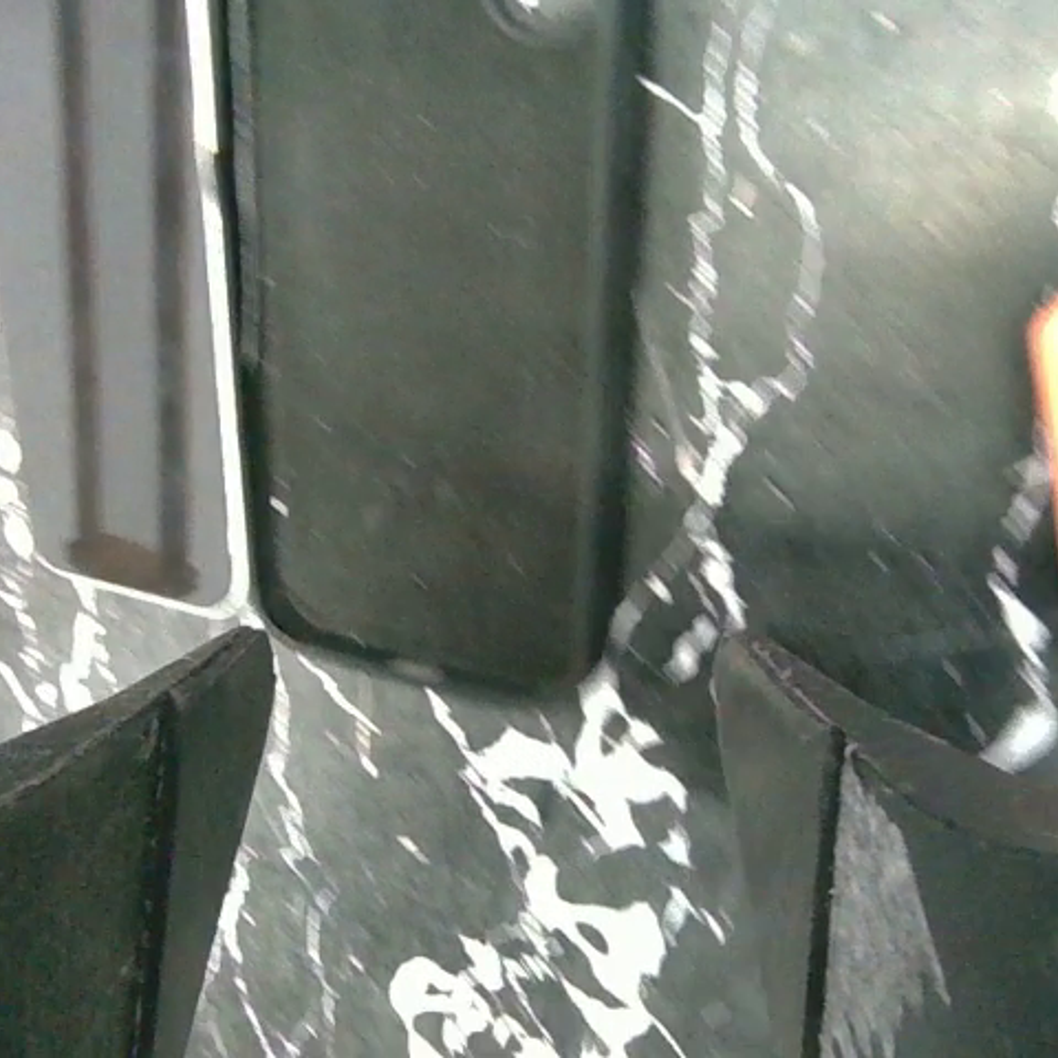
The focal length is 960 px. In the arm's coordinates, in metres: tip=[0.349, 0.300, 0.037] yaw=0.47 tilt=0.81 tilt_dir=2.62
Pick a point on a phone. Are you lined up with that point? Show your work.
Phone: at (437, 115)
Spot straight below the gripper: (544, 621)
Error right in the image ≈ -0.017 m
Error up in the image ≈ 0.083 m
Image right, in the arm's axes = (cos(yaw), sin(yaw)) = (cos(0.47), sin(0.47)) = (0.892, 0.453)
Image up, in the arm's axes = (-sin(yaw), cos(yaw)) = (-0.453, 0.892)
Move = error right × image right + error up × image up = -0.017 × (0.892, 0.453) + 0.083 × (-0.453, 0.892) = (-0.053, 0.066) m
Goal = tip + move = (0.349, 0.300) + (-0.053, 0.066) = (0.296, 0.366) m
Length of the move = √((-0.053)² + 0.066²) = 0.085 m
Lined up (within 0.02 m)? 0.085 ≥ 0.02, so no
